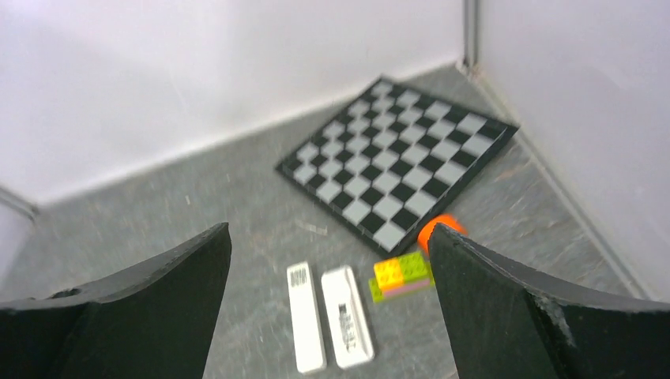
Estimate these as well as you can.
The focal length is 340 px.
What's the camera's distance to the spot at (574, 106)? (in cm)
About 44.4 cm
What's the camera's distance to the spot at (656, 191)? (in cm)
About 35.2 cm
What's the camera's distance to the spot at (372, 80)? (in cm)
About 76.9 cm
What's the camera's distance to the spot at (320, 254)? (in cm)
About 54.5 cm
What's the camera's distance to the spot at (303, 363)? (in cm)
About 43.2 cm
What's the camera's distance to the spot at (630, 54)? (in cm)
About 33.9 cm
